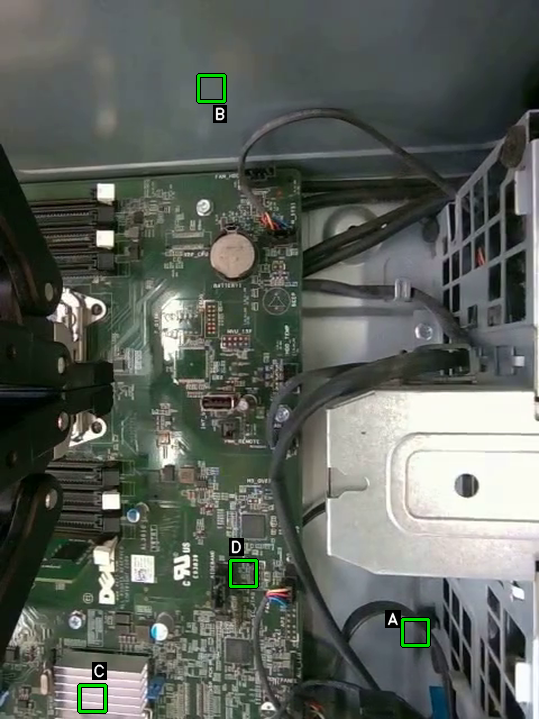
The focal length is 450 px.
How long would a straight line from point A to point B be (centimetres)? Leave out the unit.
24.5

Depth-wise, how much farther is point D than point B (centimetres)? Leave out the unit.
5.7

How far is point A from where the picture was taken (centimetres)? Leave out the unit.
20.9

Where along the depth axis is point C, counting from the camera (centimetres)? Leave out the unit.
20.2

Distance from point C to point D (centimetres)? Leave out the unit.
9.0

